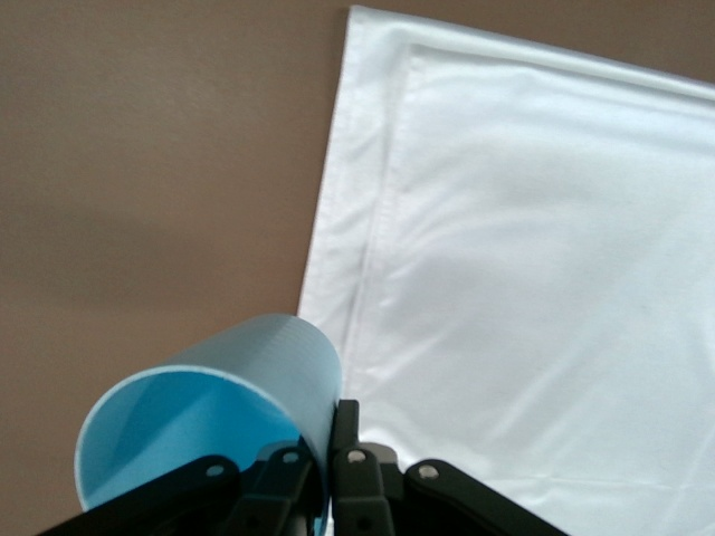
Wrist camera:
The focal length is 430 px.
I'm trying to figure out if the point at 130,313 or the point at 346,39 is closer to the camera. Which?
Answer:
The point at 346,39
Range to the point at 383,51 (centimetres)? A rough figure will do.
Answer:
29 centimetres
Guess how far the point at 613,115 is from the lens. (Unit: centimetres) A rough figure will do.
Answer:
31 centimetres
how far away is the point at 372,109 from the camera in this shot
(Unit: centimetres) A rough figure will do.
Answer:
30 centimetres
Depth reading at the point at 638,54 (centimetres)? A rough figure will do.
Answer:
30 centimetres
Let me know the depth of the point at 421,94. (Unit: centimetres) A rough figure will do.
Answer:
30 centimetres
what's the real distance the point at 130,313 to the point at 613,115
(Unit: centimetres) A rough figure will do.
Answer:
40 centimetres
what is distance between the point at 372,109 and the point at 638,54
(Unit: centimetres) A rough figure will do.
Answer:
19 centimetres
